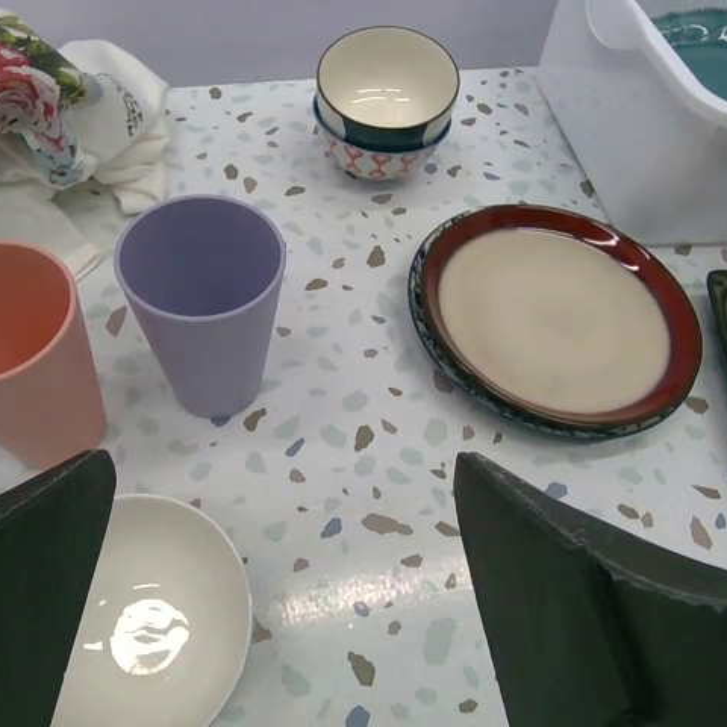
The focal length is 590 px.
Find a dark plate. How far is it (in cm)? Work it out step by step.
Location: (620, 423)
Edges: (414, 262), (695, 379)
Span in pixels = sqrt((695 - 414)^2 + (379 - 262)^2) = 304 px
Real span: about 20.7 cm
Distance = focal length * real span / span in pixels = 590 * 20.7 / 304 = 40.2 cm
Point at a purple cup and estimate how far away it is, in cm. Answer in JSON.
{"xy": [200, 264], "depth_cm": 34.8}
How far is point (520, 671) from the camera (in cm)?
10.3
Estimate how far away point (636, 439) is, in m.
0.41
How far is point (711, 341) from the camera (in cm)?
45.7
